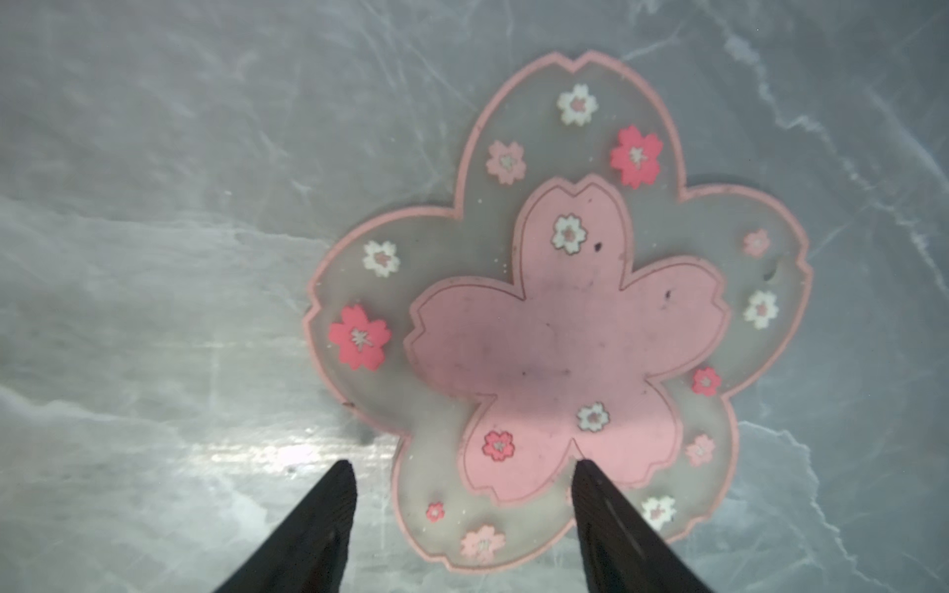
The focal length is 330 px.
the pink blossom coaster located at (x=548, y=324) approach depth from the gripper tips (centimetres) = 2.4
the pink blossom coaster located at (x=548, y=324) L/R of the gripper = right
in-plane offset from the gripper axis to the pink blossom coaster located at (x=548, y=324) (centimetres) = 2.7 right; 3.2 up
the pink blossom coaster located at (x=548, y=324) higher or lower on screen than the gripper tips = higher
